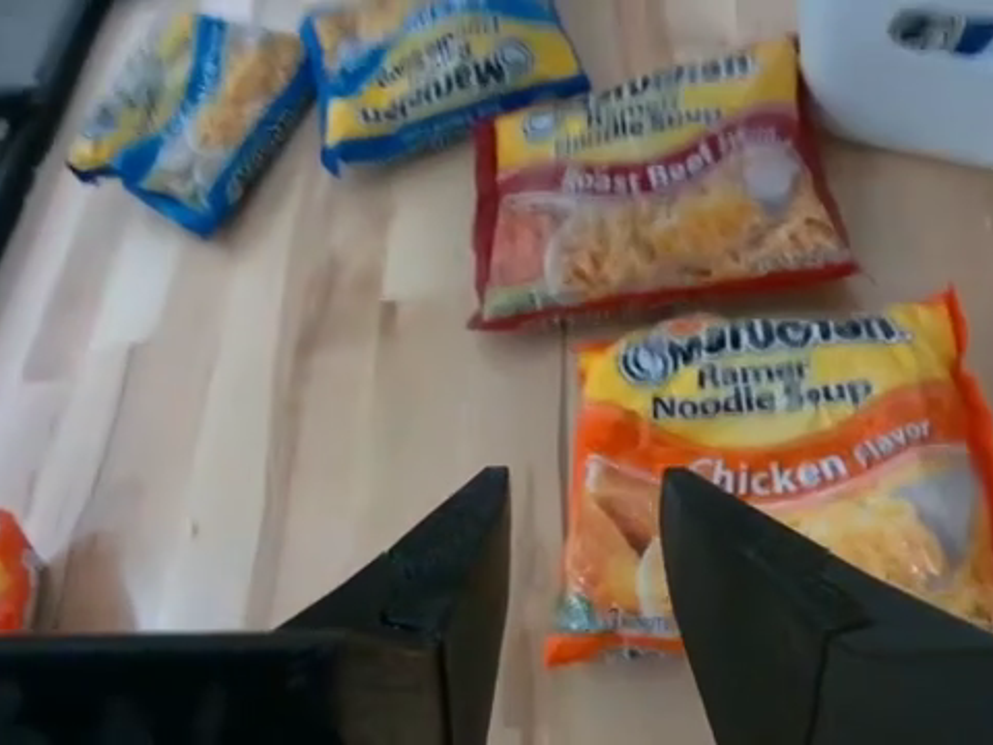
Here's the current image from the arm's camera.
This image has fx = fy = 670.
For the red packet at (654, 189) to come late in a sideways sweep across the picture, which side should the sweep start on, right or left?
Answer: left
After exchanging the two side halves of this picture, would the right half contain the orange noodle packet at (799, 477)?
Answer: no
